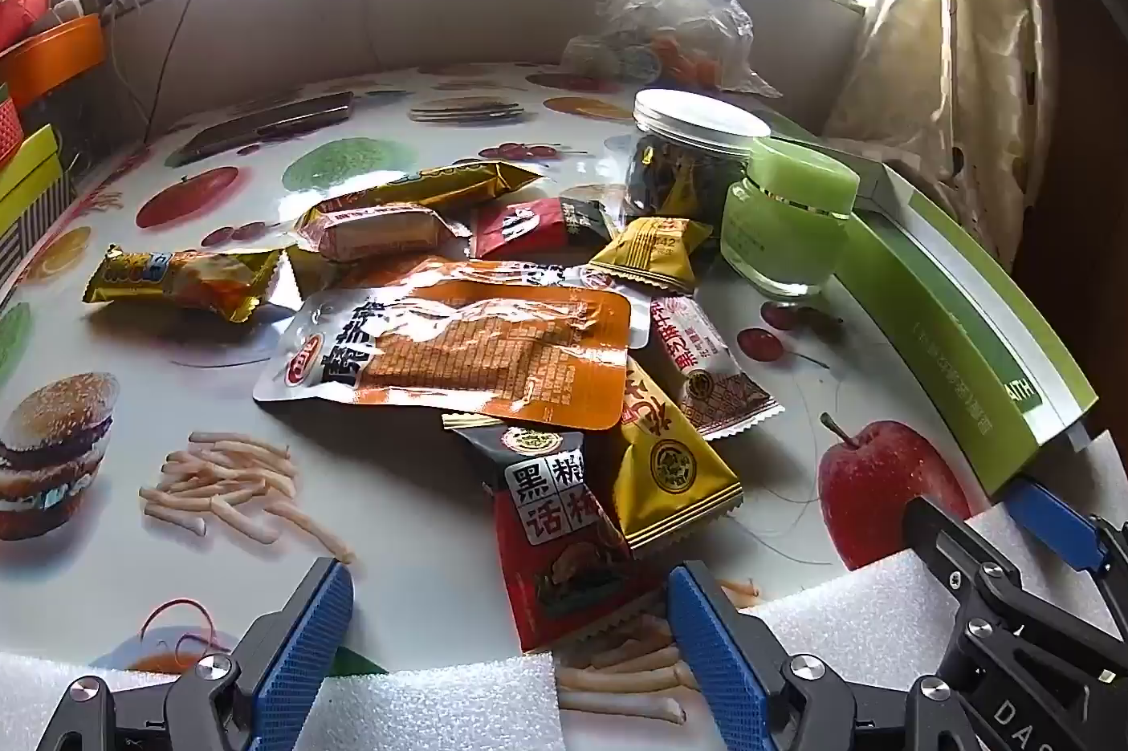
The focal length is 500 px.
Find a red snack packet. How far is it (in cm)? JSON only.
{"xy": [573, 578], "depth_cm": 11.1}
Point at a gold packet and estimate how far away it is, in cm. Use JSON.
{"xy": [653, 248], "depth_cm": 16.7}
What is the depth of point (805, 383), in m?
0.16
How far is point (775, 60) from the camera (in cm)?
49.9
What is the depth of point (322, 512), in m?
0.13
